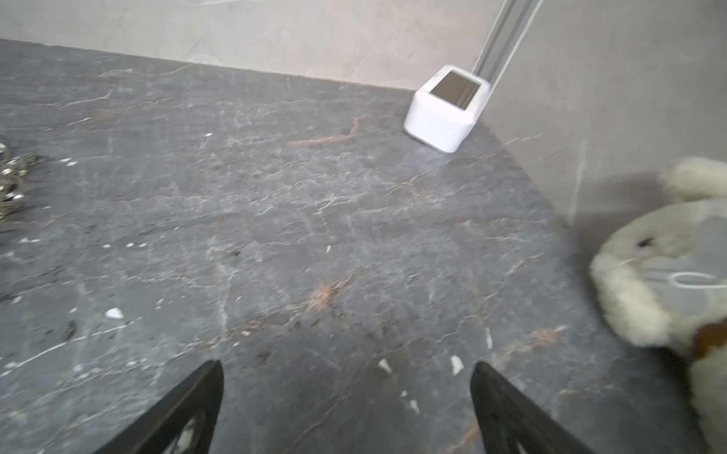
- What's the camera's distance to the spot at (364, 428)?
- 13.5 cm.
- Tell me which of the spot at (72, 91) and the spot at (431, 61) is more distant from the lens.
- The spot at (431, 61).
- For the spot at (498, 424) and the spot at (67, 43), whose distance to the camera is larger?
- The spot at (67, 43).
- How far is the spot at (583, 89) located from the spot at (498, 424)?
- 40.4 cm.
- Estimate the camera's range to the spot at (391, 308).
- 18.0 cm.
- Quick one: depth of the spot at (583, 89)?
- 31.3 cm.
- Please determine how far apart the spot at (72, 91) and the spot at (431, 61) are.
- 47.2 cm.
